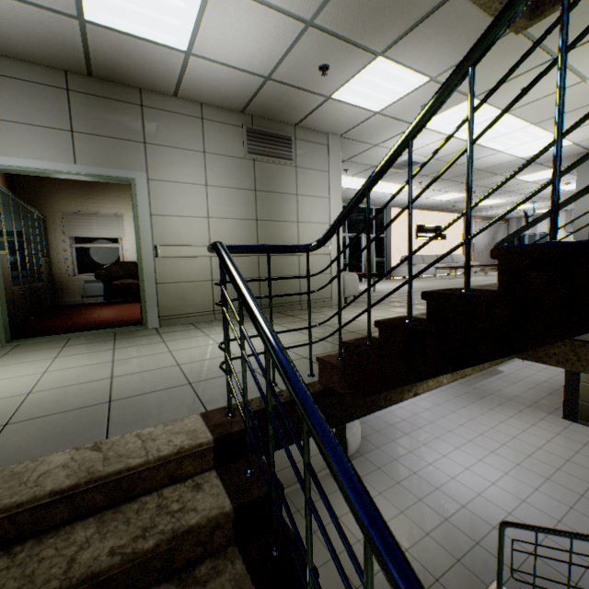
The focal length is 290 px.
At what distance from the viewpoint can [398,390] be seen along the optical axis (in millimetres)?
2361

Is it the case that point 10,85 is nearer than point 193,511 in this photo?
No

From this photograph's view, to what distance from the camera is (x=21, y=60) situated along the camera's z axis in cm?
341

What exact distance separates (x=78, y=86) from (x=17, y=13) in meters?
0.91

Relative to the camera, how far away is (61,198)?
7.57m

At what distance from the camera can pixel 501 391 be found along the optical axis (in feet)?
31.4

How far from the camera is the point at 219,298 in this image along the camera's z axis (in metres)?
4.77

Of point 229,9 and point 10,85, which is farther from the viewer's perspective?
point 10,85

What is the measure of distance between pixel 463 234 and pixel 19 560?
1923 cm

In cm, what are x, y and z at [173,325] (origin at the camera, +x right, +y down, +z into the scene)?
(-182, 46, 443)

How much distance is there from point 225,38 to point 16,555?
4267 mm

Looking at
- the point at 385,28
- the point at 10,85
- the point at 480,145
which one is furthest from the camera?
the point at 480,145

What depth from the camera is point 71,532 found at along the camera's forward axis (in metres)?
1.16

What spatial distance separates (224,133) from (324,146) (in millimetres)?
1951

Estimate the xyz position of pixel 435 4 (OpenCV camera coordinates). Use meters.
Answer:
(1.36, -2.80, 2.84)

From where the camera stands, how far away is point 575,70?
3.96m

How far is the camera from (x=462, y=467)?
20.2ft

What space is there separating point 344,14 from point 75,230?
26.1 ft

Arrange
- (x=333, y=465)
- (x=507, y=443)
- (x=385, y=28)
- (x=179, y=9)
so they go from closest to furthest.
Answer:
(x=333, y=465) < (x=179, y=9) < (x=385, y=28) < (x=507, y=443)

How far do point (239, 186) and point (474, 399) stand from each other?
30.3ft

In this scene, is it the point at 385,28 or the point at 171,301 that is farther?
the point at 171,301

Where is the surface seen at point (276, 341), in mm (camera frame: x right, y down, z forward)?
(-66, 173, 1076)

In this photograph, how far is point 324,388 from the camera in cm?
199
